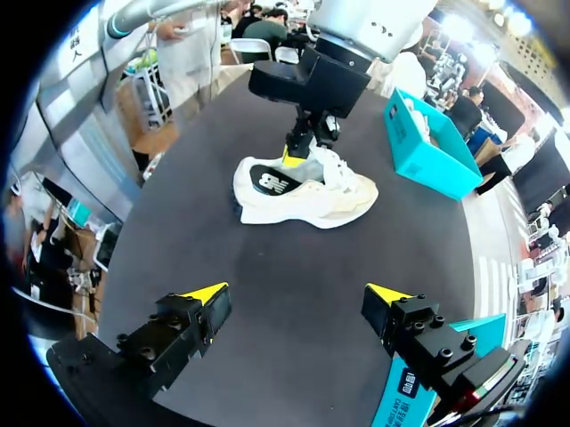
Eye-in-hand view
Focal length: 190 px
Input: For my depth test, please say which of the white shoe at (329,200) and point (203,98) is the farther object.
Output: point (203,98)
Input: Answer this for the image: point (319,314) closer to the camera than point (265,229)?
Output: yes
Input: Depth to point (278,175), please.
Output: about 0.328 m
